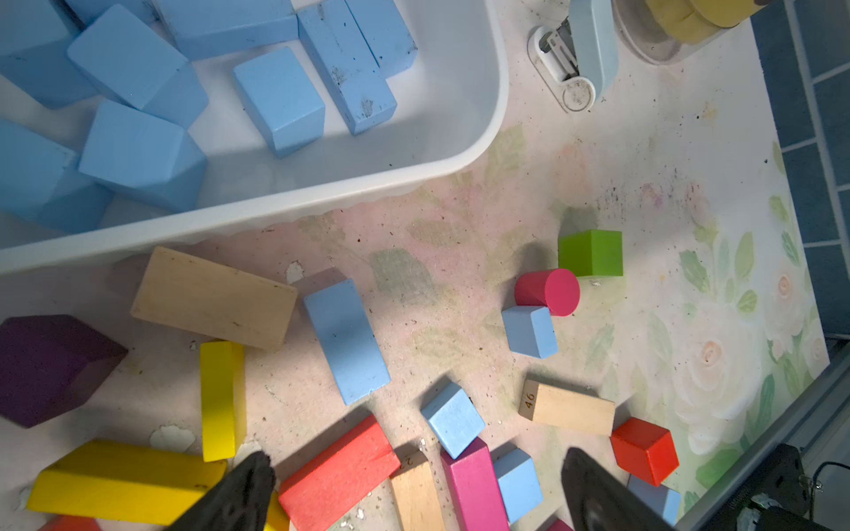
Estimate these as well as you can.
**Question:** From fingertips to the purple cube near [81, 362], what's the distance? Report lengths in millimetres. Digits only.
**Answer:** 136

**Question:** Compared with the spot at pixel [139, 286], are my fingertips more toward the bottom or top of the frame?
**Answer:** bottom

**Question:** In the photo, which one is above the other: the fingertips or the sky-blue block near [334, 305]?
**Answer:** the sky-blue block near [334, 305]

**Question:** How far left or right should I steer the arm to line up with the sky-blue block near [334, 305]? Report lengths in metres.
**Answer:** 0.044 to the left

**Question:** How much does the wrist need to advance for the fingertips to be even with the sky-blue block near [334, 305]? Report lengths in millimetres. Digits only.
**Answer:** 77

